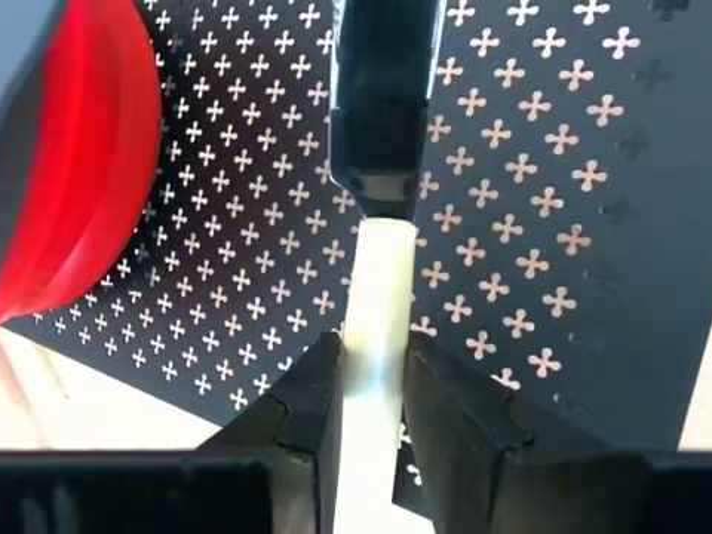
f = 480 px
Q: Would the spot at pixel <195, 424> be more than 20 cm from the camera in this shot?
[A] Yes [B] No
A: [A] Yes
